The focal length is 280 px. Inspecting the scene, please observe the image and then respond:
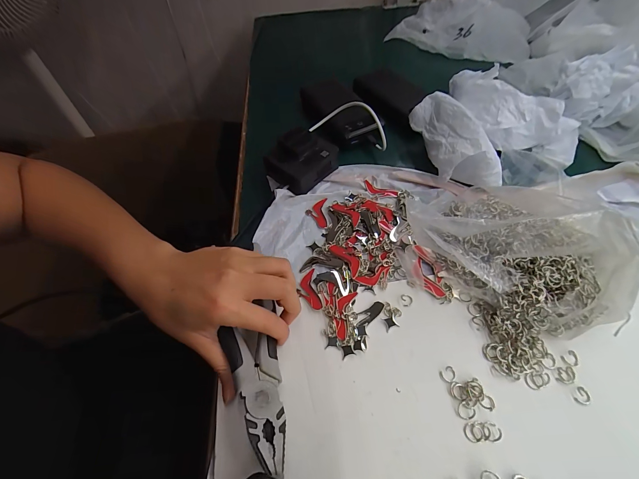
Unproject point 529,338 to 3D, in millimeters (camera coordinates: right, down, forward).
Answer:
(186, 88, 250)

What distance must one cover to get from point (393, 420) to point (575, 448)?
133mm

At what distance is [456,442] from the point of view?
0.217m

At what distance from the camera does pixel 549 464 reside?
0.206 m

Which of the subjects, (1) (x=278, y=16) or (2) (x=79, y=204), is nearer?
(2) (x=79, y=204)

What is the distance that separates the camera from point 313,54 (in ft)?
3.087

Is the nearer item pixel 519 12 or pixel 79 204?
pixel 79 204

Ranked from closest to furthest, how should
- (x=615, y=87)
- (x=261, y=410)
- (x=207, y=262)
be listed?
(x=261, y=410), (x=207, y=262), (x=615, y=87)

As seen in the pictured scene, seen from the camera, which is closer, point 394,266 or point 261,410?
point 261,410

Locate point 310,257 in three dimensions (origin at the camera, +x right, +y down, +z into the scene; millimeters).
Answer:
(-10, 20, 317)

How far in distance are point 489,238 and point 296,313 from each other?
207 mm

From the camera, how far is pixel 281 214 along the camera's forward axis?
336mm

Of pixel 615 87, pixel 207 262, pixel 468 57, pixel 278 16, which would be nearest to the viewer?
pixel 207 262

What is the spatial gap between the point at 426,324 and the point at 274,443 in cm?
16.3

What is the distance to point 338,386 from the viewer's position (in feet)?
0.794

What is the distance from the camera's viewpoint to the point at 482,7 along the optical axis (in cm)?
52.4

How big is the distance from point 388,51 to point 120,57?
85.2 centimetres

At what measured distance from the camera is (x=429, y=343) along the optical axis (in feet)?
0.849

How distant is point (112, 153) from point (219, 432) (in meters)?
0.952

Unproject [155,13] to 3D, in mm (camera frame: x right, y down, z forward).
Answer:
(-440, -605, 757)

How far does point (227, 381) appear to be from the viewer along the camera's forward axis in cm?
23.2

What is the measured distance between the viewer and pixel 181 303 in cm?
21.8

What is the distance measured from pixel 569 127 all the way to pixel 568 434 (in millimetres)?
328
